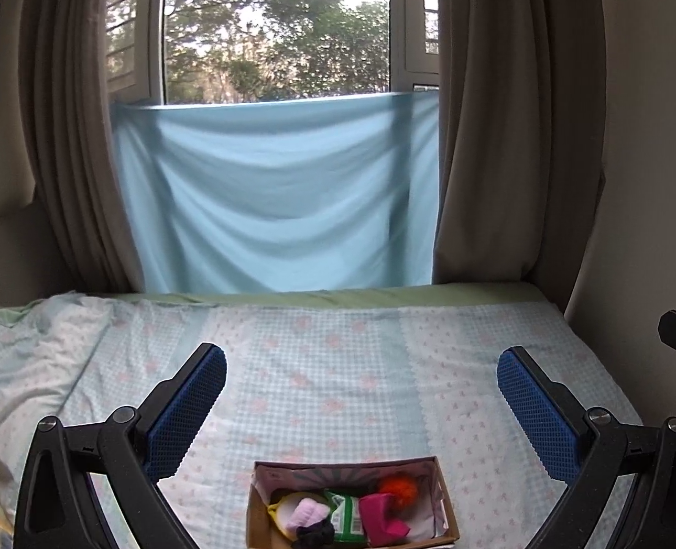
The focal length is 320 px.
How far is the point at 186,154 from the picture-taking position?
1.039m

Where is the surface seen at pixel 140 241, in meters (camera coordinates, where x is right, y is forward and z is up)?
(-0.847, 1.183, 0.128)

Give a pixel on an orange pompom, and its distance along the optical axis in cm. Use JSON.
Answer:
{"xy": [398, 487], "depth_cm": 45.8}

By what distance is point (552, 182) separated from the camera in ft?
2.727

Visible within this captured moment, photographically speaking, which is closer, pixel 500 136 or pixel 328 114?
pixel 500 136

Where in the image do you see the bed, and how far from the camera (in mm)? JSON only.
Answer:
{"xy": [342, 354], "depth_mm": 841}

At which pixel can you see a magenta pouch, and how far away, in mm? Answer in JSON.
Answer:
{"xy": [383, 519], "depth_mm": 402}

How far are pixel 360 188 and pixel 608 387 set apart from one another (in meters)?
1.028

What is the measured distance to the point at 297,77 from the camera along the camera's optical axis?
3.271 feet

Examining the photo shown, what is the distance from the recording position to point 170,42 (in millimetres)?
925

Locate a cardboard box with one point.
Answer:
(259, 537)

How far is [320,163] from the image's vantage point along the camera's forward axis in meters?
1.073

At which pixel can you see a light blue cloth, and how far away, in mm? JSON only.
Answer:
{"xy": [280, 197], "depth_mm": 1125}

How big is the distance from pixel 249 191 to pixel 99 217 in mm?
619

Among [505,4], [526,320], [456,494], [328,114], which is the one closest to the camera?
[456,494]

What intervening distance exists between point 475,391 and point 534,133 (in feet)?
2.381

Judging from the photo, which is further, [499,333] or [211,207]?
[211,207]

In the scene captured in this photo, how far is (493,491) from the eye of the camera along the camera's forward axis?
0.463 m

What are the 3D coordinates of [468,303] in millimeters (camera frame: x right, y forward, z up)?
(426, 992, -98)

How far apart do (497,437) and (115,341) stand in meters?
1.131

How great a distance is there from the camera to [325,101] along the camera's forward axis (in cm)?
98.2

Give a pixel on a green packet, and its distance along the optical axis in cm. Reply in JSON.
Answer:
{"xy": [348, 519], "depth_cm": 42.7}

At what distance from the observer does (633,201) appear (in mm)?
633
